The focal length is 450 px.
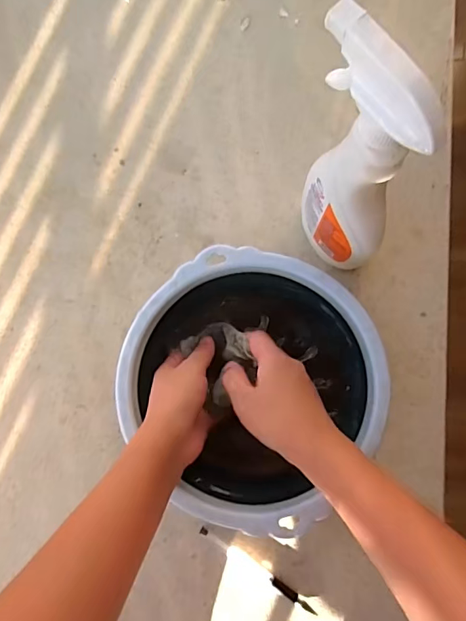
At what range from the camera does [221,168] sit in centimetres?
51.2

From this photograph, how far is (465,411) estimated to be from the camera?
992 mm

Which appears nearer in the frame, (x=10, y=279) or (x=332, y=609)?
(x=332, y=609)

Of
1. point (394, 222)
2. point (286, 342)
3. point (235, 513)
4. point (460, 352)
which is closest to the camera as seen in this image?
point (235, 513)

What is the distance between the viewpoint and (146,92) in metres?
0.529

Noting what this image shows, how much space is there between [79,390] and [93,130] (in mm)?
298

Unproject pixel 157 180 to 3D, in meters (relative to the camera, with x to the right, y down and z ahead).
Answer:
(-0.086, -0.149, 0.514)

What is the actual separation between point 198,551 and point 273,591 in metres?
0.083

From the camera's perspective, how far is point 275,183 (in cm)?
50.6

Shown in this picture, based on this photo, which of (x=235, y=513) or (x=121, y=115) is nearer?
(x=235, y=513)

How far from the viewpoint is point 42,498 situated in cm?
46.7

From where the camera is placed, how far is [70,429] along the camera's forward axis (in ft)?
1.575

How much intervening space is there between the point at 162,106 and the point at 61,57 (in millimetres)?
139

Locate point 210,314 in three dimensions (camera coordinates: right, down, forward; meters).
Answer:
(-0.022, 0.004, 0.438)

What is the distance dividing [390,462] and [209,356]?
0.719ft

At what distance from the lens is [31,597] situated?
247 mm

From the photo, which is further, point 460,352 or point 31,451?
point 460,352

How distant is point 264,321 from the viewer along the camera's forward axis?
0.429 metres

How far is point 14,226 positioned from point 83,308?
128 millimetres

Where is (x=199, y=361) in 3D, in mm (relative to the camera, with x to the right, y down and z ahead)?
(-29, 45, 395)

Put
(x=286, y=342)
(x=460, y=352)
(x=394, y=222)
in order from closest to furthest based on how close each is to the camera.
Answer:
(x=286, y=342)
(x=394, y=222)
(x=460, y=352)

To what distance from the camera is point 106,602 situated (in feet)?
0.882

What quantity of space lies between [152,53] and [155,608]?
0.611 m
